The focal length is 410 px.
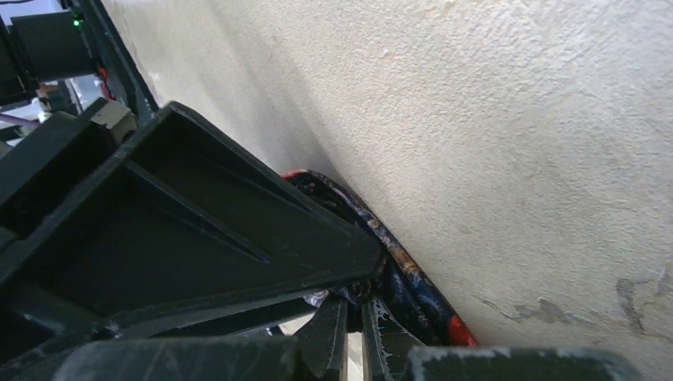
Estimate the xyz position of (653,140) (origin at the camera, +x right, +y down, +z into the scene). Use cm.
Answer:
(5.1, -0.8, 6.2)

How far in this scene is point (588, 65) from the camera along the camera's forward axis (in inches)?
2.61

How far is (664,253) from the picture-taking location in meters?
0.067

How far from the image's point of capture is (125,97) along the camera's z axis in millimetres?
410

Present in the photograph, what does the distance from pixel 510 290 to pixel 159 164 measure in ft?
0.351

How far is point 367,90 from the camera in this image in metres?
0.119

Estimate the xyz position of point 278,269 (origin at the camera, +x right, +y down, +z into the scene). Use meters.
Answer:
(-0.017, 0.023, 0.123)

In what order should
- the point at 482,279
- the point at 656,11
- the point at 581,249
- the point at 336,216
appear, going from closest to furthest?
the point at 656,11
the point at 581,249
the point at 482,279
the point at 336,216

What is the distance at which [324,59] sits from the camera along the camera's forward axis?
0.432 ft

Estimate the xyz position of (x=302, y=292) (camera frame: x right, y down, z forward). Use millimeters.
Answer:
(-10, 31, 123)

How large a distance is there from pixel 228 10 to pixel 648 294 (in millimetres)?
177

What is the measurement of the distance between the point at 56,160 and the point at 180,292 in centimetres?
4.9

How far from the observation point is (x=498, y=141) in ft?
0.287

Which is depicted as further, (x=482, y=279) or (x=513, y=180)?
(x=482, y=279)

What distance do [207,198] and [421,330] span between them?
78 millimetres

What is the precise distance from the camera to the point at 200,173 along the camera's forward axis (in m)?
0.130

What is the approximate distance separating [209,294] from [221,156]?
0.042 meters

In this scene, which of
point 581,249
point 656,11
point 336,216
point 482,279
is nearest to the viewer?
point 656,11

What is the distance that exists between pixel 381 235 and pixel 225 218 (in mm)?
50

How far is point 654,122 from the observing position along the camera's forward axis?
2.40 inches

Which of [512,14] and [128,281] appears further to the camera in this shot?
[128,281]

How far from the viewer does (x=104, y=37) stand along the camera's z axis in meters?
0.414

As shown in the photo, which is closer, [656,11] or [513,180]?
[656,11]
